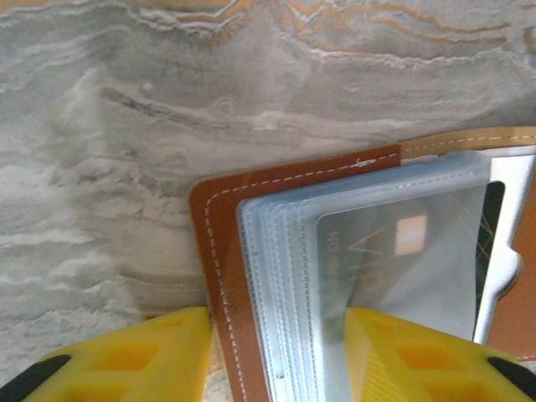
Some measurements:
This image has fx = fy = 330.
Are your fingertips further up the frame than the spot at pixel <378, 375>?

Yes.

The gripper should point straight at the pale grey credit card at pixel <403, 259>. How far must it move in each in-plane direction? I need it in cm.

Move the gripper 3.5 cm to the right and 1.8 cm up.

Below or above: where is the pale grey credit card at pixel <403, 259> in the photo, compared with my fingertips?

The pale grey credit card at pixel <403, 259> appears above the fingertips in the photo.

